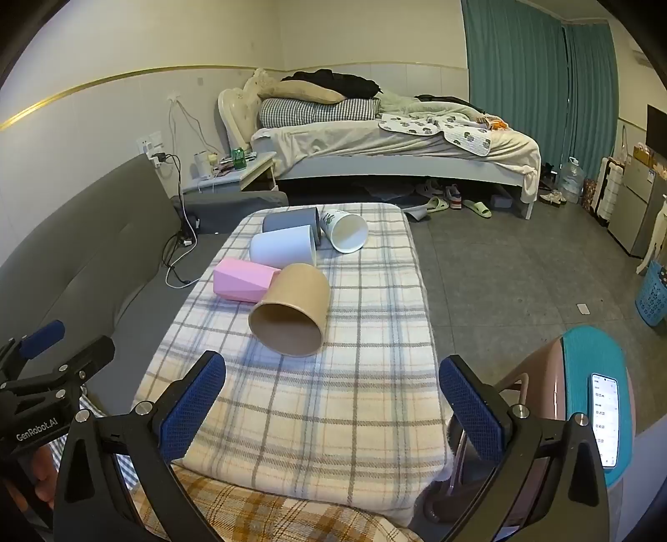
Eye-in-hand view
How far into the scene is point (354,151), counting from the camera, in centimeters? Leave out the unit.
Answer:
143.9
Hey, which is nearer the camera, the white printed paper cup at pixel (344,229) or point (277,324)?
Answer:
point (277,324)
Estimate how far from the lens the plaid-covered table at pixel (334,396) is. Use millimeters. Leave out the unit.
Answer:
259
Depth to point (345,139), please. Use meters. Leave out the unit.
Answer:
1.414
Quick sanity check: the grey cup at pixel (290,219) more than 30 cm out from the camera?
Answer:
Yes
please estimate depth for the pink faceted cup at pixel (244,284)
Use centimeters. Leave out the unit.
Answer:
35.0
